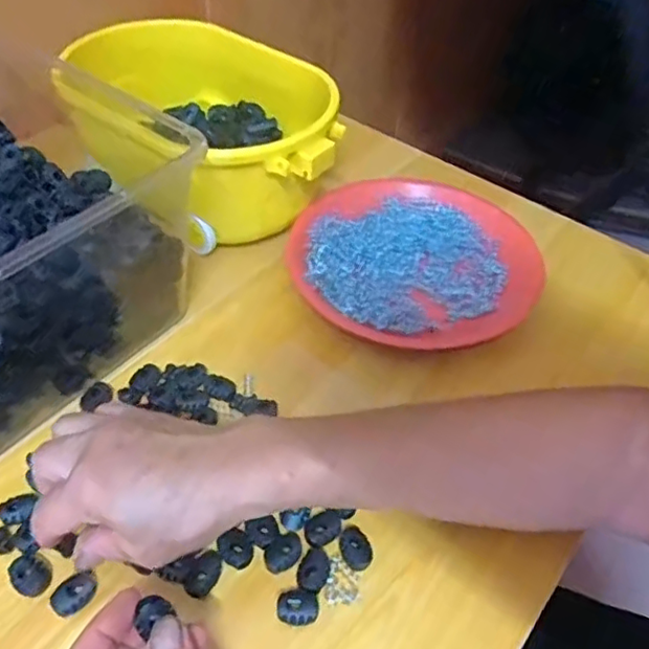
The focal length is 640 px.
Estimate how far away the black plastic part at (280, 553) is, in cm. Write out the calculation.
Edge pixels: (279, 534), (279, 573)
True span ~ 2.1 cm
Apparent span = 573 - 534 = 39 px
Depth = focal length * true span / apparent span = 640 * 2.1 / 39 = 34.5 cm
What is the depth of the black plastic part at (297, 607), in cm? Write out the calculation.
Edge pixels: (276, 607), (319, 607)
True span ~ 2.2 cm
Apparent span = 319 - 276 = 43 px
Depth = focal length * true span / apparent span = 640 * 2.2 / 43 = 32.7 cm
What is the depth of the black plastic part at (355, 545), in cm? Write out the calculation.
Edge pixels: (355, 526), (355, 571)
True span ~ 2.5 cm
Apparent span = 571 - 526 = 45 px
Depth = focal length * true span / apparent span = 640 * 2.5 / 45 = 35.6 cm
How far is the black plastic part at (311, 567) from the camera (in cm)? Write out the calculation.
Edge pixels: (314, 548), (314, 592)
True span ~ 2.4 cm
Apparent span = 592 - 548 = 44 px
Depth = focal length * true span / apparent span = 640 * 2.4 / 44 = 34.9 cm
